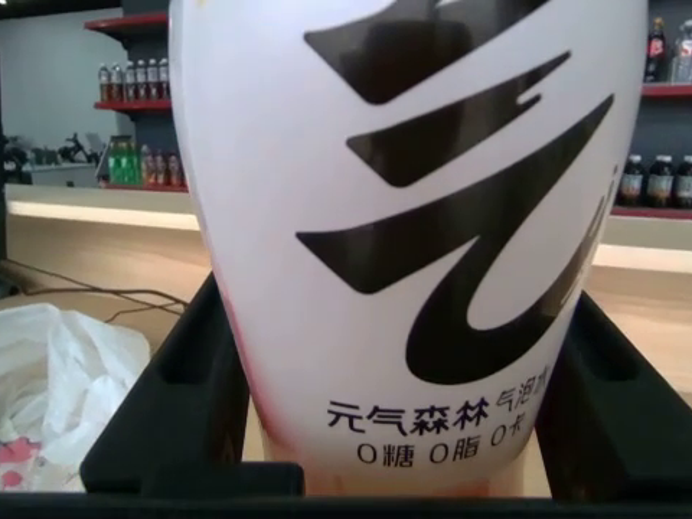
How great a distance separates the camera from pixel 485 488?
86 millimetres

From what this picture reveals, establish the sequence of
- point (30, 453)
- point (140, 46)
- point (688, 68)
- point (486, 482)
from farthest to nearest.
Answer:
1. point (140, 46)
2. point (688, 68)
3. point (30, 453)
4. point (486, 482)

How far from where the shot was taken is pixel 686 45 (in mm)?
1558

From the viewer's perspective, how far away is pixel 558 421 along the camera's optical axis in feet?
0.283

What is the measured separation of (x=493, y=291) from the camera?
6.4 centimetres

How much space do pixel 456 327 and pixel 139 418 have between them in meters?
0.050

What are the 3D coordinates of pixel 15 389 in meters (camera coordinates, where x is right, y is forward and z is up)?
(-0.338, 0.485, -0.133)

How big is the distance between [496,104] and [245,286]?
0.136 feet

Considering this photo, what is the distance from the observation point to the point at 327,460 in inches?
3.19

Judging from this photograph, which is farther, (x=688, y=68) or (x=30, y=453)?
(x=688, y=68)

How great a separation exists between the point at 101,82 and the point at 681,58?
2.394 m

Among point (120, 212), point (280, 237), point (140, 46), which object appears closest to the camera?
point (280, 237)

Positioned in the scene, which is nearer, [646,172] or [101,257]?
[101,257]

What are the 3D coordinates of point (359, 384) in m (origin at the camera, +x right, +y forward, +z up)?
(0.002, 0.070, -0.019)

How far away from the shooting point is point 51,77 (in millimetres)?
2927

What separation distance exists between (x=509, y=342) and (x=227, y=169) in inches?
1.84

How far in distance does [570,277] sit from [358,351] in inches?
1.29

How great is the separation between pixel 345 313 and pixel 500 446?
0.041 metres

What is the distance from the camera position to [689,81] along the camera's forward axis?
5.173 ft

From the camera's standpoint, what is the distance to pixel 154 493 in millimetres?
60

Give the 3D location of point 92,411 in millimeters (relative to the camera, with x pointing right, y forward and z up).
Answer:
(-211, 396, -127)

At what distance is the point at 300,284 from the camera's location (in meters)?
0.064

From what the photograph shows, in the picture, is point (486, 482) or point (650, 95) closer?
point (486, 482)
